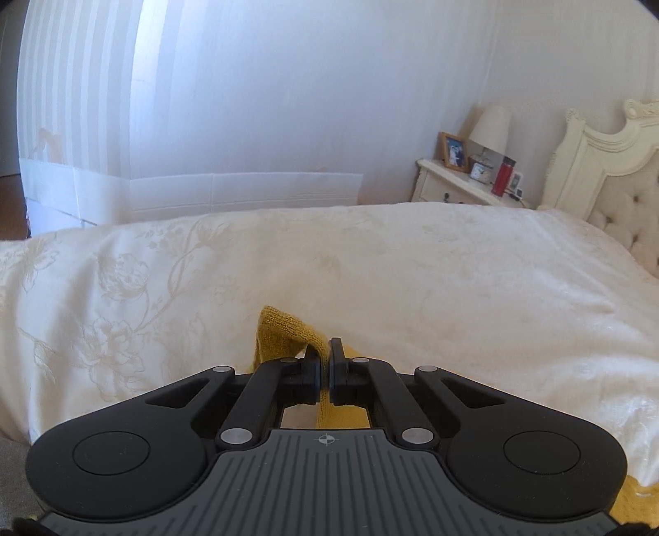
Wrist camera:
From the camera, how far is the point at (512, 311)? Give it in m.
0.383 metres
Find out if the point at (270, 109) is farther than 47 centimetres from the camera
yep
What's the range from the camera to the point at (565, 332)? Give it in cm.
37.1 centimetres
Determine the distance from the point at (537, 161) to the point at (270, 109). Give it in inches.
50.7 inches
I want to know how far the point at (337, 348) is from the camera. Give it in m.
0.121 metres
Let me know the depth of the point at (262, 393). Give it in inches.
3.1 inches
